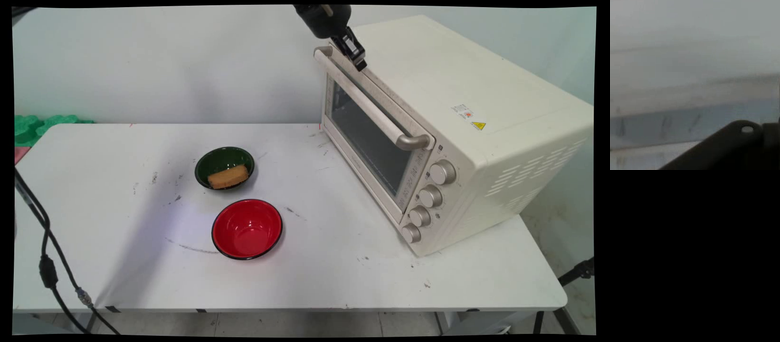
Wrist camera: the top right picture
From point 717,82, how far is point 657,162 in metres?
0.356

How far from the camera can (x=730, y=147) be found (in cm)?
13.3

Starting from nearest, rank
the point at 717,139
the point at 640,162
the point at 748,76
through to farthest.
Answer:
the point at 717,139 < the point at 748,76 < the point at 640,162

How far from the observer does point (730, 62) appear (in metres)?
0.227

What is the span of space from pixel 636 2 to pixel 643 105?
0.190 ft

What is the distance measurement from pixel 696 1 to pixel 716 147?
12.5cm

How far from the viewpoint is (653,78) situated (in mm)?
232

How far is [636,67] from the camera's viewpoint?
0.235 meters

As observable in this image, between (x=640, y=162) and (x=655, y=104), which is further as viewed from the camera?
(x=640, y=162)

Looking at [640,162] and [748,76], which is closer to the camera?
[748,76]

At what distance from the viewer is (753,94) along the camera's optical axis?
242 millimetres

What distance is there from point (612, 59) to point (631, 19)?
25mm

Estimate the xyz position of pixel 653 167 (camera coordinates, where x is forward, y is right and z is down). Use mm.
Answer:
(565, -52, 103)

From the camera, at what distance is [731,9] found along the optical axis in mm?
235

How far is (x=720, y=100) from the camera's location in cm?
24.8

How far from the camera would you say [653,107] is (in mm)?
253

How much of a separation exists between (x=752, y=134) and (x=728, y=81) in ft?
0.295

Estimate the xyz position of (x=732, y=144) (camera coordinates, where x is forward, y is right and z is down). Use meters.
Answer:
(0.135, 0.011, 0.018)

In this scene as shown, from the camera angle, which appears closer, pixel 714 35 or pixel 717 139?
pixel 717 139

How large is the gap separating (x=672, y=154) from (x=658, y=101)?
32.4 centimetres

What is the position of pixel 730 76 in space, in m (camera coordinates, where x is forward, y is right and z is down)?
(0.226, 0.018, -0.004)

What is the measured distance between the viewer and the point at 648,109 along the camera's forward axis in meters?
0.254

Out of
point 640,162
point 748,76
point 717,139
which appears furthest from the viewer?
point 640,162
